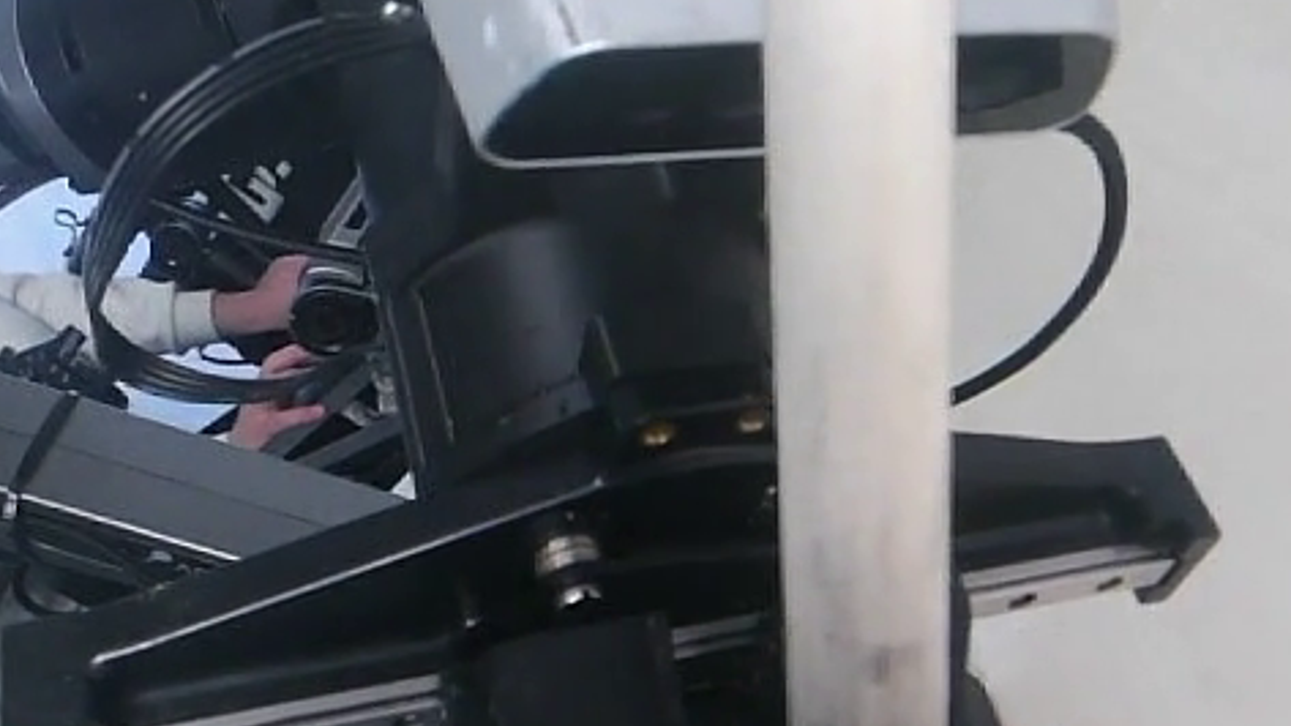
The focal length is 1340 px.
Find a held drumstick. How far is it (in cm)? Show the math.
Pixel: (863, 418)
Opposite edges: (779, 526), (951, 526)
Size in pixels = 951 - 779 = 172 px
Actual size: about 1.3 cm
Depth = focal length * actual size / size in pixels = 1340 * 1.3 / 172 = 10.1 cm
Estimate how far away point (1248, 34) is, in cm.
64.8
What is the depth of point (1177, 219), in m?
0.61
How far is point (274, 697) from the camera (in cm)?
15.3
